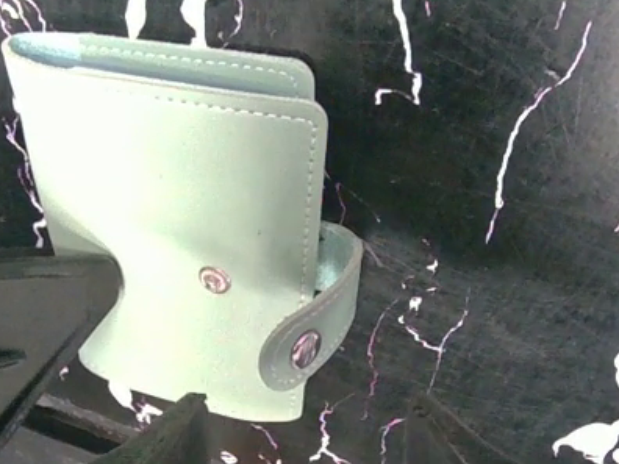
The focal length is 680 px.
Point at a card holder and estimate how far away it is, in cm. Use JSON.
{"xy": [172, 130], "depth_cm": 15.5}
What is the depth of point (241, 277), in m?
0.177
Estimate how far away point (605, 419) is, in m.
0.194
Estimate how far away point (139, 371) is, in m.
0.213
